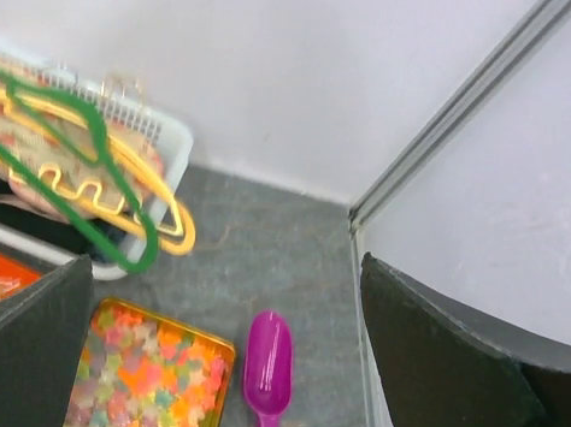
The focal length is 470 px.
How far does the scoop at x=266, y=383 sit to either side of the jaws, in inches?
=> Right: 1.7in
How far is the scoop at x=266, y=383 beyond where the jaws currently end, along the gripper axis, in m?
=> 0.111m
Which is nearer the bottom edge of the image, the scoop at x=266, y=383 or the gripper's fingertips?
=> The scoop at x=266, y=383
